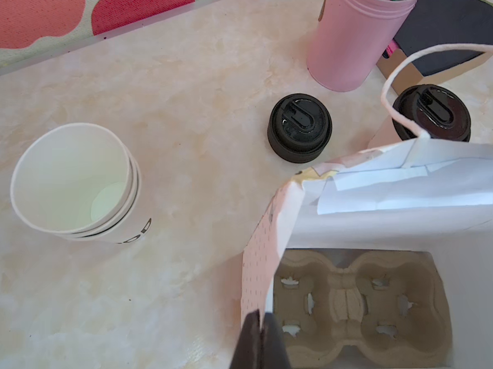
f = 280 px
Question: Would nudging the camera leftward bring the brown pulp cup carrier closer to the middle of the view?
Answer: no

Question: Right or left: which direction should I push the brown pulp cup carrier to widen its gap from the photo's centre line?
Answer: right

